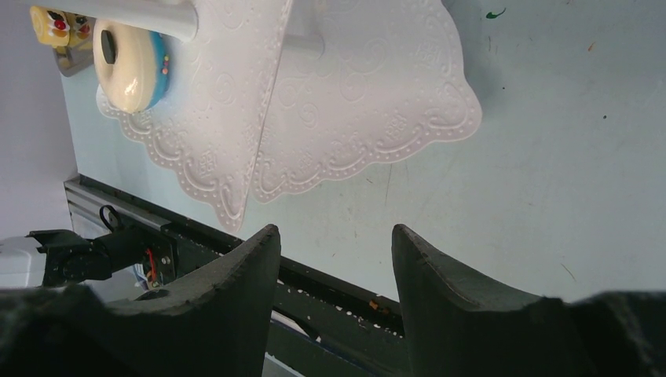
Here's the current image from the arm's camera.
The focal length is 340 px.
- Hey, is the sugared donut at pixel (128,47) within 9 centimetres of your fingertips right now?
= no
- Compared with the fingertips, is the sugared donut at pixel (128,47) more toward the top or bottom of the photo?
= top
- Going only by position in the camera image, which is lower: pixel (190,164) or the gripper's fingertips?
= the gripper's fingertips
